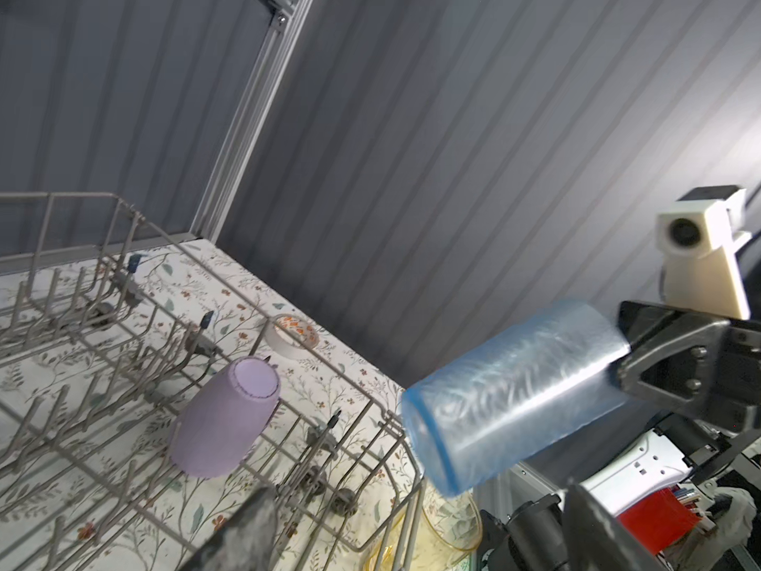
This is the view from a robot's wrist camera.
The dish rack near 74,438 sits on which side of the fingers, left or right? left
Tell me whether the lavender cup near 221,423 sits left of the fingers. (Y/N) Y
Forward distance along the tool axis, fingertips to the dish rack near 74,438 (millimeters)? ~201 millimeters
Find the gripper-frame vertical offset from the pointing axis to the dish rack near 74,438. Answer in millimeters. down by 181 millimeters
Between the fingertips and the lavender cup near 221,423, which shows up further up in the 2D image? the lavender cup near 221,423
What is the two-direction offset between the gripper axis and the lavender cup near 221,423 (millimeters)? left by 182 millimeters, then down by 153 millimeters
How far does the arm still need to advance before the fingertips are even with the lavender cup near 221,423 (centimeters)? ~18.9 centimeters
